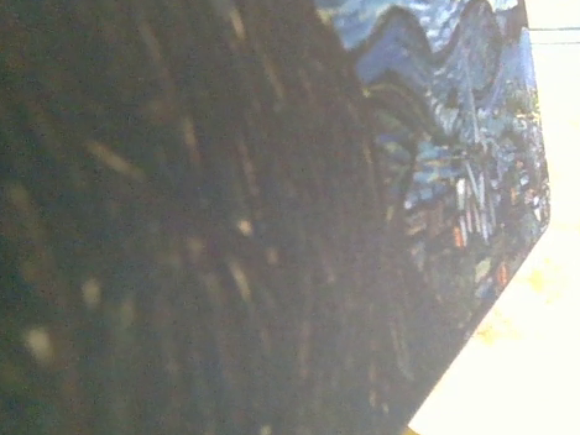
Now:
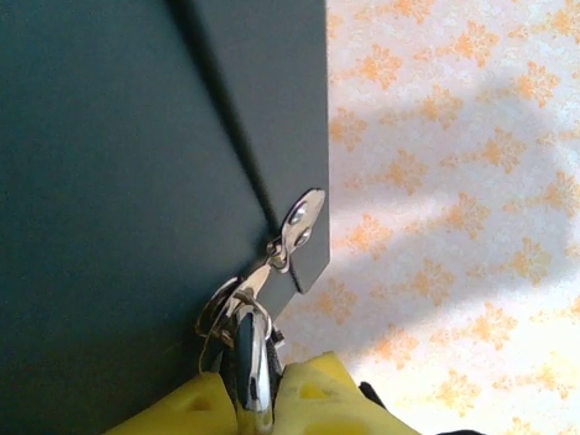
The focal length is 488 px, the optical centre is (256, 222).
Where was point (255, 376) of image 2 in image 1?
moved
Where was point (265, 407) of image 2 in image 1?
moved
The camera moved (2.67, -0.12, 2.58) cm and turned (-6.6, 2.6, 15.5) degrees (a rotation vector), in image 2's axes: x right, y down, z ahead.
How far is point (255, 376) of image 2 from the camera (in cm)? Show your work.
In image 1: it moved, so can't triangulate
Estimated depth ~ 7.3 cm
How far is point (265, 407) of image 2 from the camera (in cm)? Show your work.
In image 1: it moved, so can't triangulate
Estimated depth ~ 7.1 cm
